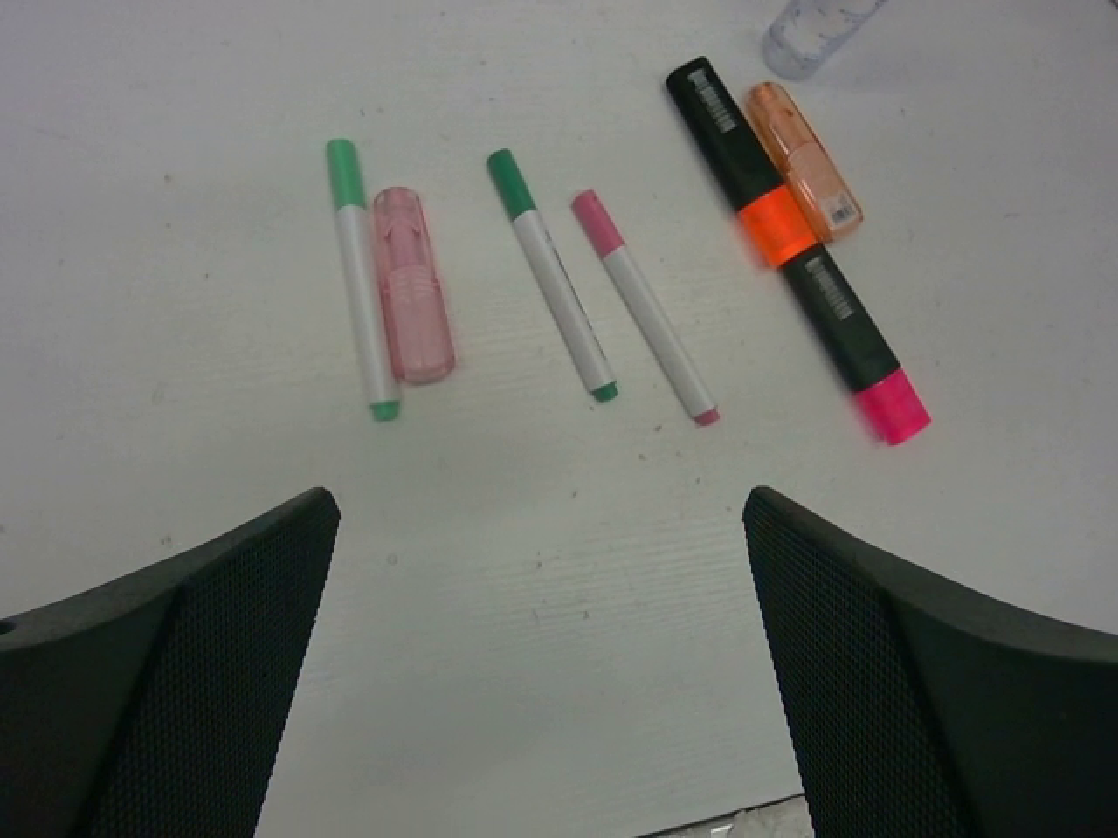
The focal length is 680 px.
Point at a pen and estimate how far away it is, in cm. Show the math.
Position in the image: (746, 175)
Endpoints: (678, 68), (910, 435)
Size in pixels = √((910 - 678)² + (435 - 68)²) = 434 px
Physical size ≈ 20.9 cm
Depth = focal length × physical size / size in pixels = 680 × 20.9 / 434 = 32.7 cm
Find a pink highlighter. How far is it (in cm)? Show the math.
Position in the image: (416, 323)
Endpoints: (389, 189), (427, 381)
Size in pixels = √((427 - 389)² + (381 - 189)²) = 196 px
Physical size ≈ 8.5 cm
Depth = focal length × physical size / size in pixels = 680 × 8.5 / 196 = 29.5 cm
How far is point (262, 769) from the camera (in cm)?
11.5
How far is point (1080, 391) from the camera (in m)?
0.367
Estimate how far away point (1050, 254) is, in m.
0.366
